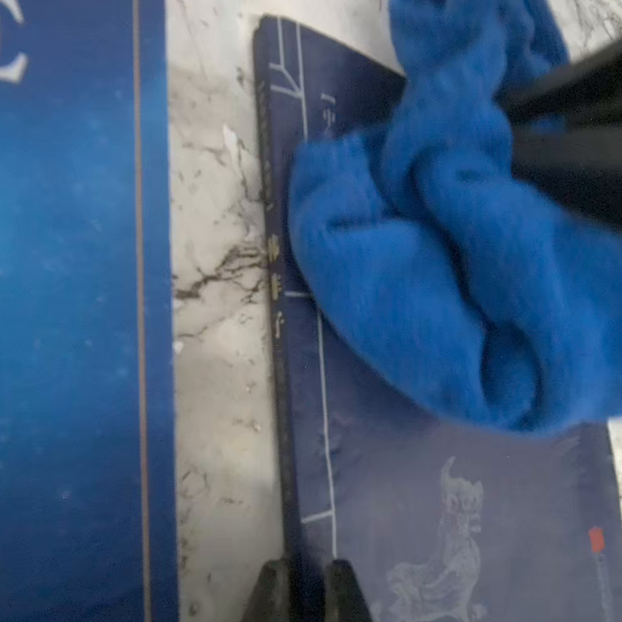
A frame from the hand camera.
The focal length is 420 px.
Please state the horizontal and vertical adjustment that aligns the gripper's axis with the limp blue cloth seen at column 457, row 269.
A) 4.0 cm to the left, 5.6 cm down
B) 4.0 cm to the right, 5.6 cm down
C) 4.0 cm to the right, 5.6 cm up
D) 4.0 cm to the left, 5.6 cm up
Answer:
C) 4.0 cm to the right, 5.6 cm up
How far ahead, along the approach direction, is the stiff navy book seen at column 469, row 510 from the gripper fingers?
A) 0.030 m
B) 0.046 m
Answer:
A) 0.030 m
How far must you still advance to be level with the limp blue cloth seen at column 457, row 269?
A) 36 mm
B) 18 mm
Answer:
A) 36 mm
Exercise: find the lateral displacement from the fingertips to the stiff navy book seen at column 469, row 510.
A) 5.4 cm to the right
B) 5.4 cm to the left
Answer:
A) 5.4 cm to the right
